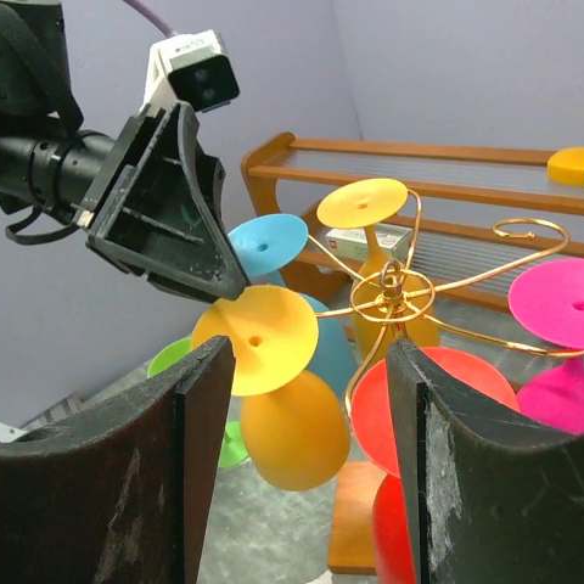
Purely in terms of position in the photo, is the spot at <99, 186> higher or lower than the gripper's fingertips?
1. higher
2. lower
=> 1. higher
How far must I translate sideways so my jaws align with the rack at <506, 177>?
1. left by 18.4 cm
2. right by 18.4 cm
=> 2. right by 18.4 cm
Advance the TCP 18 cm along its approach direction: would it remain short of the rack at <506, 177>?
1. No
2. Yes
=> 2. Yes
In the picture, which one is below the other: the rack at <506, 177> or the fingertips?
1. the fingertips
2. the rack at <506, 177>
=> 1. the fingertips
